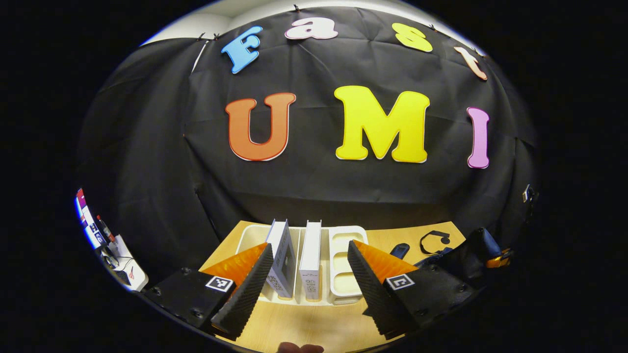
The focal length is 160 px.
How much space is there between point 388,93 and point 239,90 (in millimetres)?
533

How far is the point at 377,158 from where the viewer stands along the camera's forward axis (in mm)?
482

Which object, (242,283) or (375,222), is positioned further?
(375,222)

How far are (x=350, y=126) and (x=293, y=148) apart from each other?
0.675 ft

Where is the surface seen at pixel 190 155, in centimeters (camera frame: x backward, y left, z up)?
(-55.5, 57.3, 12.1)

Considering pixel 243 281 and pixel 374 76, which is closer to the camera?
pixel 243 281

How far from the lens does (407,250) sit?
416 millimetres

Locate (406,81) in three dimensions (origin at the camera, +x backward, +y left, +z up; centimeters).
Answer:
(-35.5, -31.8, 37.3)

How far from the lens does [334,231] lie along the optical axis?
14.54 inches

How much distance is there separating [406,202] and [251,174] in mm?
616

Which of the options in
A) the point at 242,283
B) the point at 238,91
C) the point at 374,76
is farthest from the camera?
the point at 238,91

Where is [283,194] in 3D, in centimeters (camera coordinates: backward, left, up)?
(-58.5, 11.2, -7.0)

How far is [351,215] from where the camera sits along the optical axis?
57.8cm

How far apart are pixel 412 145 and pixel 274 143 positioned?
0.477 m

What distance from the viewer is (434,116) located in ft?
1.249

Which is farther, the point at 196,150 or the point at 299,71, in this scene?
the point at 196,150

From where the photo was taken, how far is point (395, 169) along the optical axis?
0.485m

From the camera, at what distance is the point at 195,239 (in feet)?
1.932

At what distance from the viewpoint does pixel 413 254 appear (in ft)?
1.333

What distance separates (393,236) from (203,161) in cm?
89.5

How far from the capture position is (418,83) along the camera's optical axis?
34.5 cm

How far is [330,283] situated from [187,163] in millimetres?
764

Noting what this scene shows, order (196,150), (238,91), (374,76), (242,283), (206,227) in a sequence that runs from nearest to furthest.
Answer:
(242,283), (374,76), (238,91), (196,150), (206,227)
